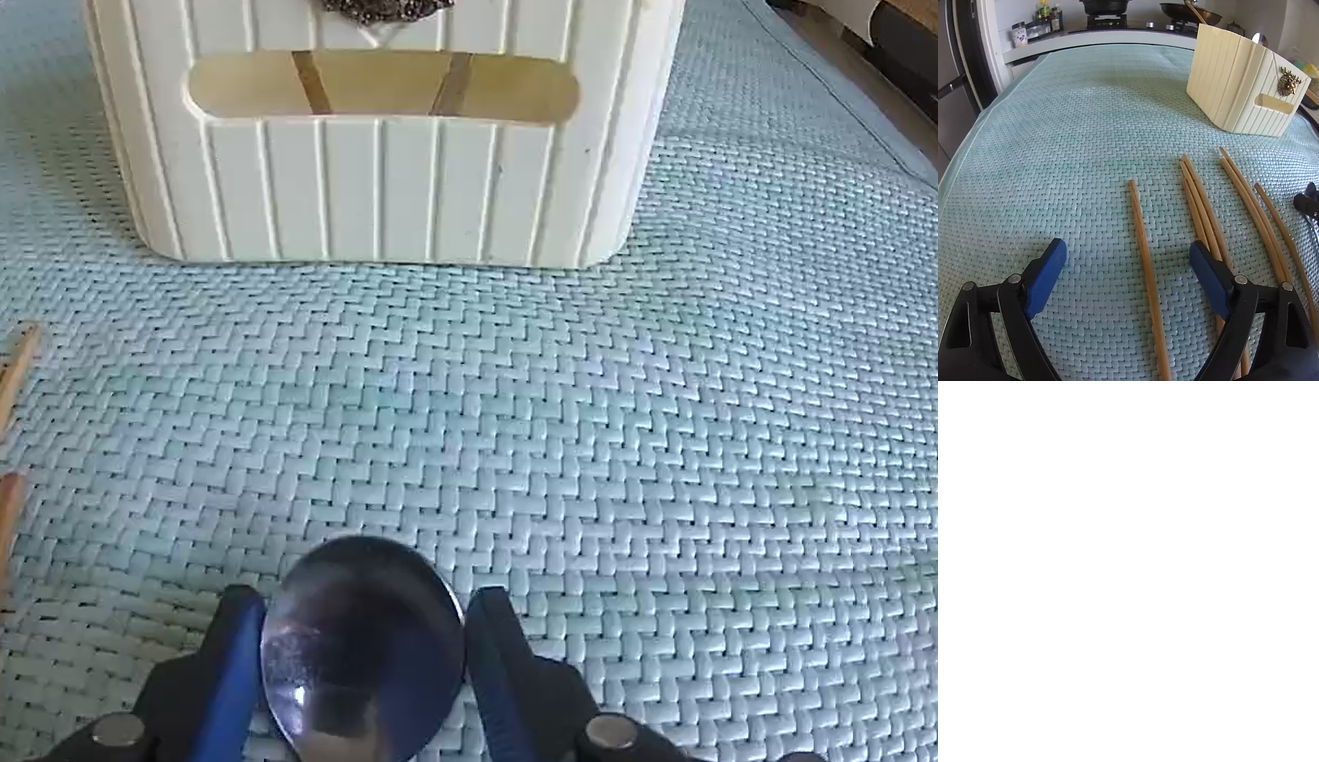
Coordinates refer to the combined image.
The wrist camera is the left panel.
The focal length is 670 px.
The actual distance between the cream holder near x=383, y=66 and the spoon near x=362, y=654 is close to 5.1 in.
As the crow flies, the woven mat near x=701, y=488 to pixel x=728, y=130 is 8.7 in.
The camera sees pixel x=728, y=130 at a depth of 11.8 in.
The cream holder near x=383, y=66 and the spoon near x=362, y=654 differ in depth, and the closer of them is the spoon.
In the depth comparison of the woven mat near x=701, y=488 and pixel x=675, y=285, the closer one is the woven mat near x=701, y=488.
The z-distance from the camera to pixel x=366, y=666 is 4.0 in.
